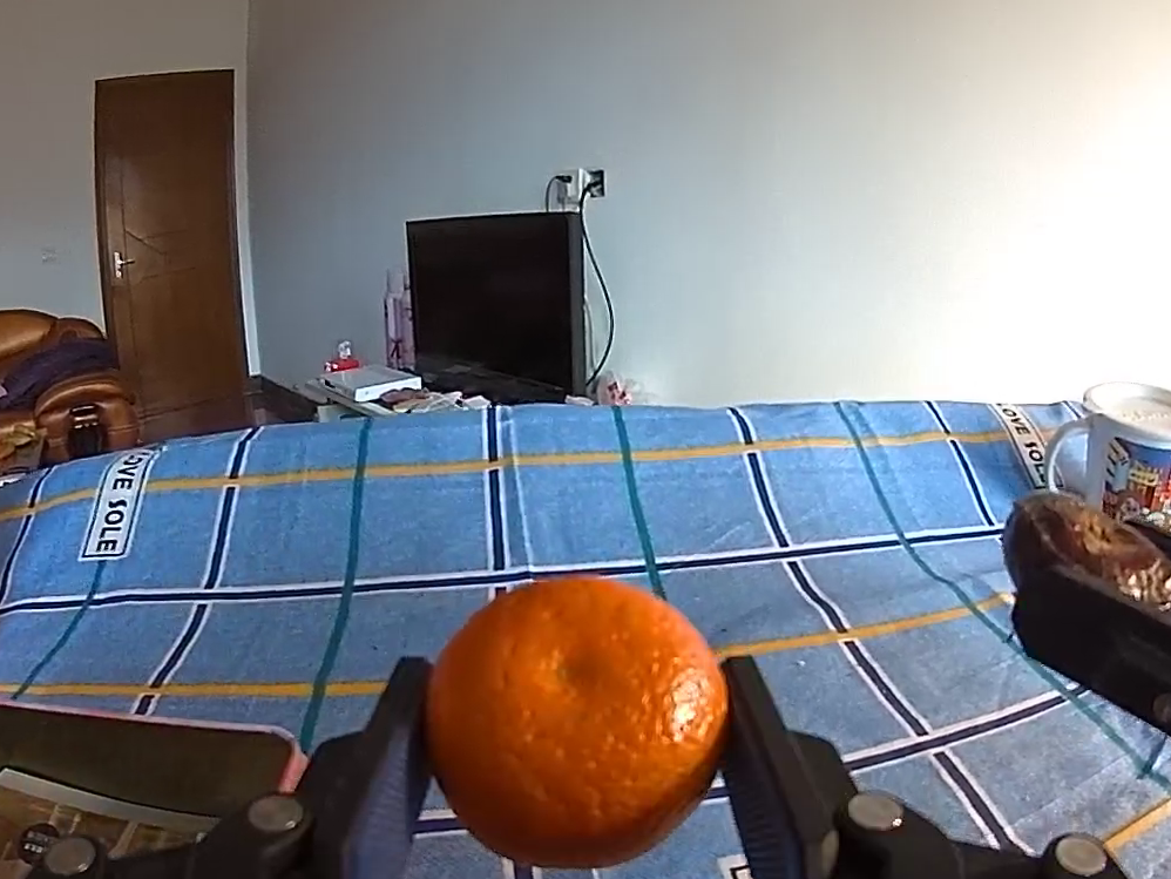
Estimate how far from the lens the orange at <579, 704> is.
3.7 inches
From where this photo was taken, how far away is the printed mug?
13.0 inches
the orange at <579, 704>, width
1.7 inches
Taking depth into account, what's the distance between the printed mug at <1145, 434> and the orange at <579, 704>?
16.7 inches
